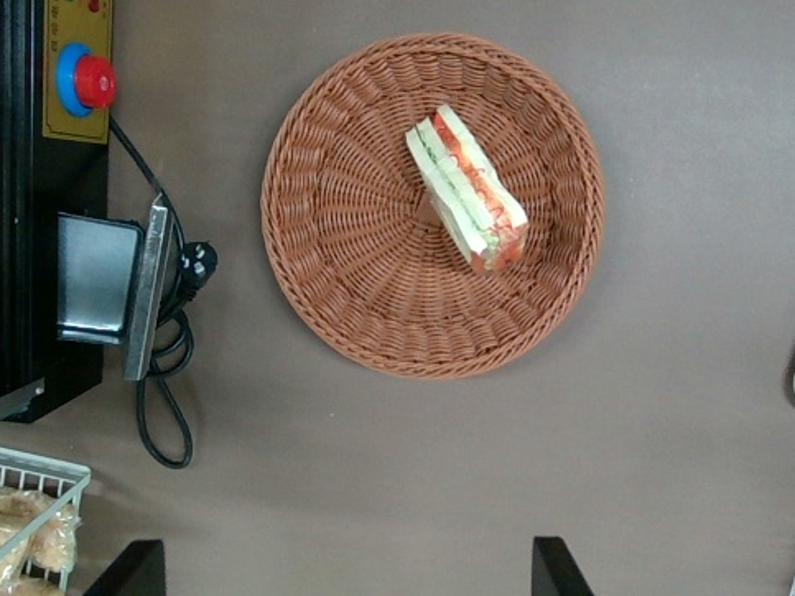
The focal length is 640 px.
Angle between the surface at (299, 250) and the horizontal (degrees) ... 50
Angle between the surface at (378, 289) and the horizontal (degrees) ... 3
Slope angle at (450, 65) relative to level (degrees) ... 47
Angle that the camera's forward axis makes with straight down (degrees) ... 10
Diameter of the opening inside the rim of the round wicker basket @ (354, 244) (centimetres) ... 27
